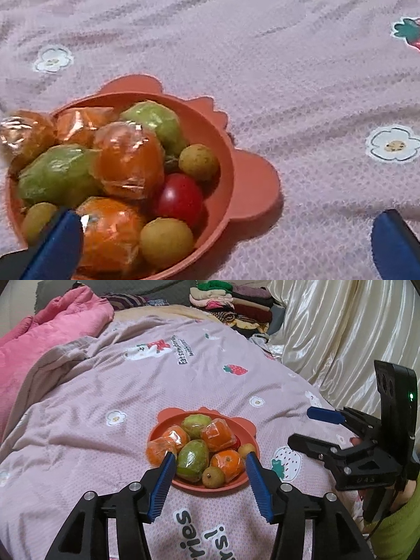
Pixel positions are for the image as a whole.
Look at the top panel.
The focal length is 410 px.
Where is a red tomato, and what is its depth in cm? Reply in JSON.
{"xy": [180, 198], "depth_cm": 20.4}
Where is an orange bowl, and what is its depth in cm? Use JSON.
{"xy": [232, 200], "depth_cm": 20.1}
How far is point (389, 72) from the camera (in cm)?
28.2
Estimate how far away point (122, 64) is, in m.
0.318
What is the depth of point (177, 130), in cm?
23.6
